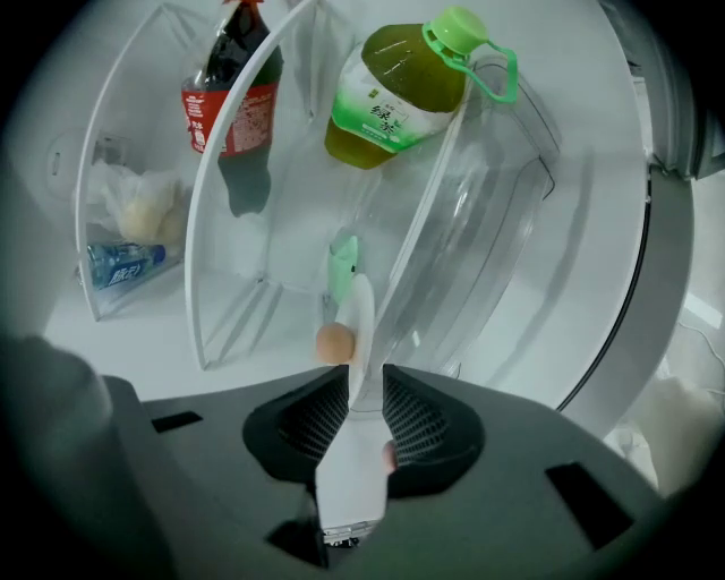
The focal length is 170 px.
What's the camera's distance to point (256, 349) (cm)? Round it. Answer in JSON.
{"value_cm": 21}
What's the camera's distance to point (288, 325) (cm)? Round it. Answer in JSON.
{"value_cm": 29}
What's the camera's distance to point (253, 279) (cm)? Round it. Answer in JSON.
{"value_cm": 38}
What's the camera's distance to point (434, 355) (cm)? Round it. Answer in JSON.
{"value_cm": 18}
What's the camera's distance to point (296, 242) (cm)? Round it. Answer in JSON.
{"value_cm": 38}
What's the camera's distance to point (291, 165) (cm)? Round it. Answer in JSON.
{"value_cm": 31}
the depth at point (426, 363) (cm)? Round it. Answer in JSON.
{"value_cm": 19}
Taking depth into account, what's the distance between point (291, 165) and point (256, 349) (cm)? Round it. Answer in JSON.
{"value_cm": 37}
